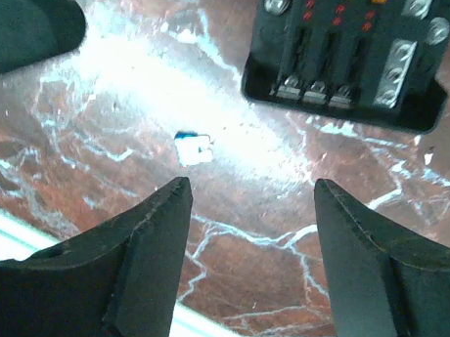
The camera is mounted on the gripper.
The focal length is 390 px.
The fuse box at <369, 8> lies roughly 87 millimetres from the fingertips.
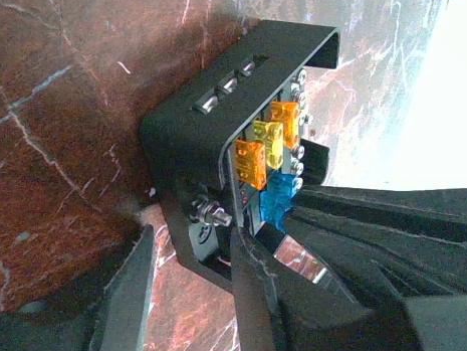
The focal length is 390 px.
The blue fuse at <274, 200> lies roughly 44 millimetres from the fingertips.
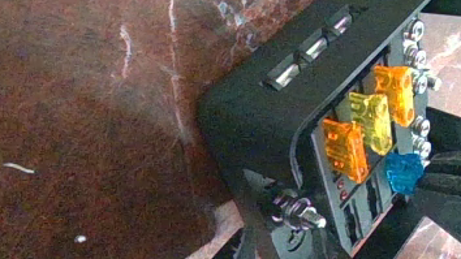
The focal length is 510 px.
The small blue blade fuse lies roughly 51 millimetres from the fingertips.
